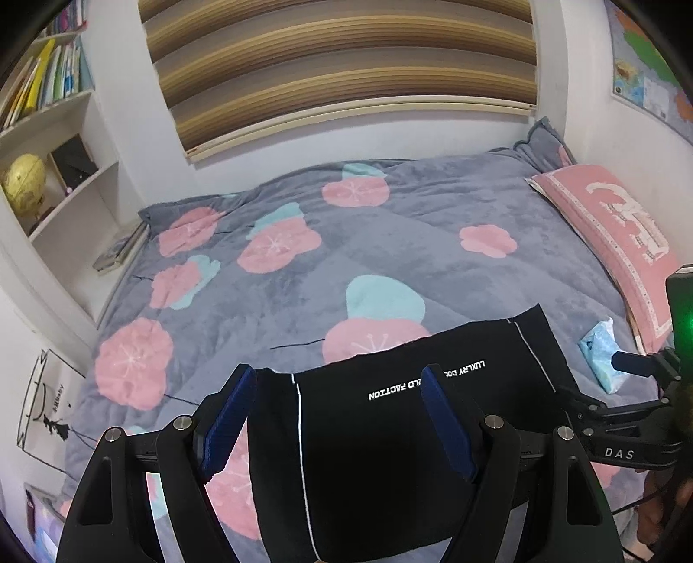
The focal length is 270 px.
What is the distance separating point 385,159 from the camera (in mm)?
864

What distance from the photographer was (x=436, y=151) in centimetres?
84.7

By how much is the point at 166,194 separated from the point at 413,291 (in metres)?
0.978

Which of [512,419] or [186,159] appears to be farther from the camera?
[186,159]

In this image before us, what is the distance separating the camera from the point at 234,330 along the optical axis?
1.757 feet

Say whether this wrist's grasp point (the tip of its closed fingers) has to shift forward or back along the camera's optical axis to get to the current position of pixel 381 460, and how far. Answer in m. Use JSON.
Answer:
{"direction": "forward", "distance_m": 0.149}

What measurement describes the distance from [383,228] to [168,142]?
82.0 cm

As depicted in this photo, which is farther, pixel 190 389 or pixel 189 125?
pixel 189 125

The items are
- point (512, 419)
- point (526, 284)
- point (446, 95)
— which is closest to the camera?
point (512, 419)

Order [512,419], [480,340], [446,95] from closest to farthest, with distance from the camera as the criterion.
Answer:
[512,419], [480,340], [446,95]

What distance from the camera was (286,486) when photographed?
0.268m

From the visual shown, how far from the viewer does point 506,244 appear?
57.4 cm

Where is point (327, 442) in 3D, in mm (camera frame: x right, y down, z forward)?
(-17, 190, 311)

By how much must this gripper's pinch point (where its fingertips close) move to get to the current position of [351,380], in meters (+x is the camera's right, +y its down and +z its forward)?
(0.015, 0.083, 0.234)

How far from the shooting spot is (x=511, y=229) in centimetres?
59.9

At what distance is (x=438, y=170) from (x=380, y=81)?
360 mm

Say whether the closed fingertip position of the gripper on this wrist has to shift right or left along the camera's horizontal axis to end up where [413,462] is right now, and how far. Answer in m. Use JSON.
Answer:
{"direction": "right", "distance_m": 0.088}

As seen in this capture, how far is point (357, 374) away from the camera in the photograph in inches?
14.56

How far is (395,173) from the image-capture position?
0.813 m

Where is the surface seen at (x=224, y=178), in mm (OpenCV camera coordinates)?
(-427, -436, 849)

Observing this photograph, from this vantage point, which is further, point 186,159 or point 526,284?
point 186,159

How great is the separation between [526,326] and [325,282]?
41.7 centimetres

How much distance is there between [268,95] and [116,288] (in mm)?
797

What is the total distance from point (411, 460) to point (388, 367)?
0.136 meters

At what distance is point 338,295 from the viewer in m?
0.556

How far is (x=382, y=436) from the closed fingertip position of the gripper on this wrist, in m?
0.225

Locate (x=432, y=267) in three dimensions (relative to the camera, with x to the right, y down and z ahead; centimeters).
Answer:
(20.4, -6.4, 56.6)
